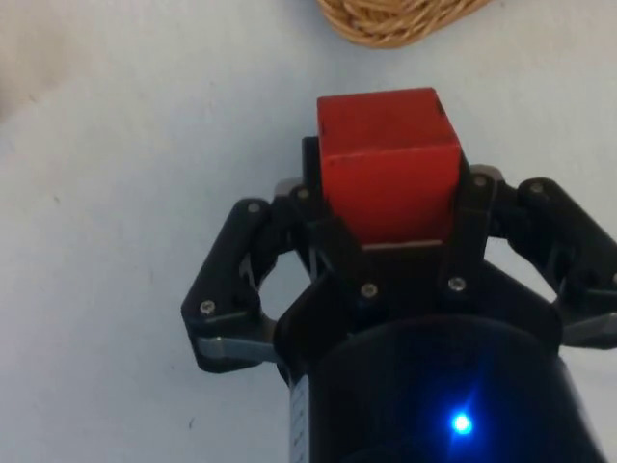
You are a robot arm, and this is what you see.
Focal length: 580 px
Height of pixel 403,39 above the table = 6.4 cm.
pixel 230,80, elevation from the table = 0.0 cm.
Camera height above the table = 33.8 cm.
